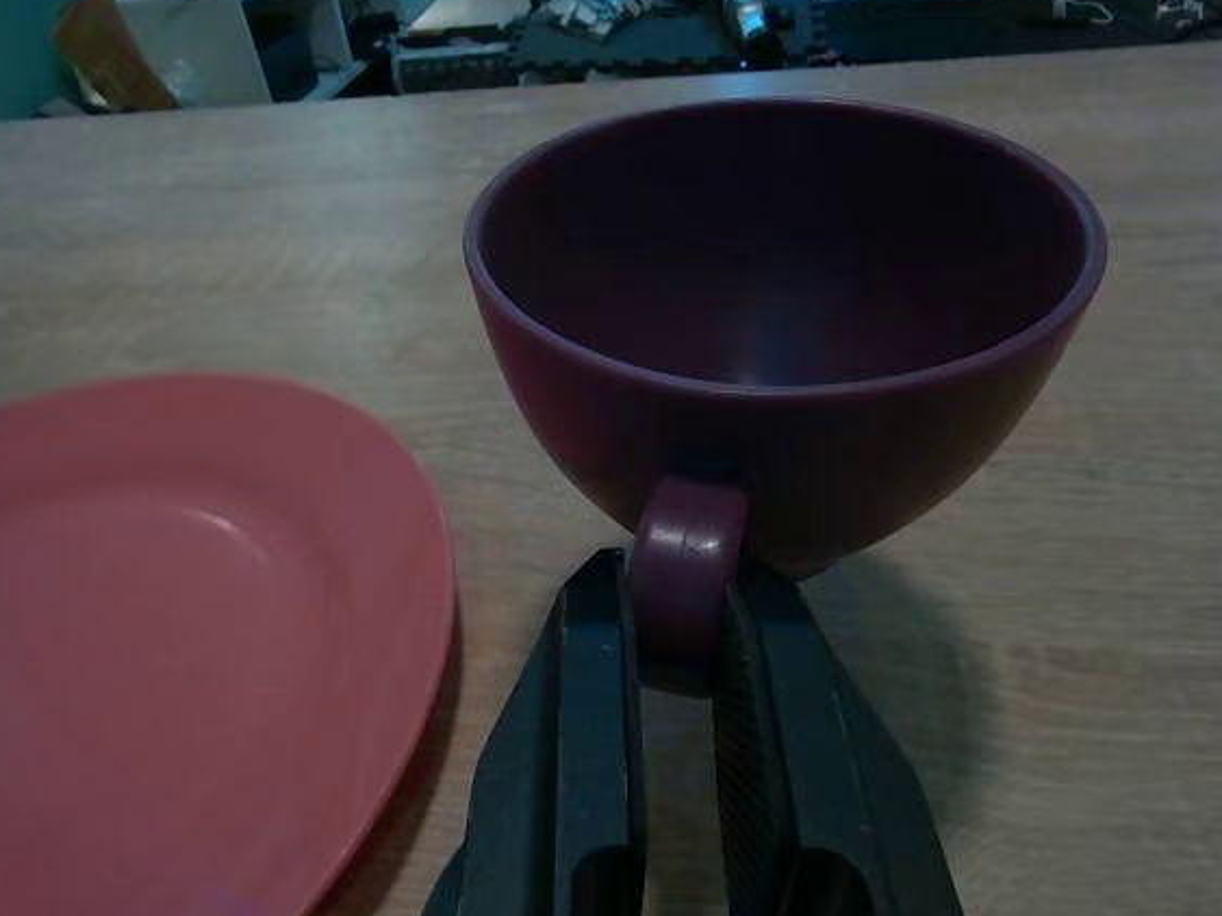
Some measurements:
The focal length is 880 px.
nearest pick (the purple cup, the handle located at [686, 548]) = the handle
the handle located at [686, 548] length estimate = 2.3 cm
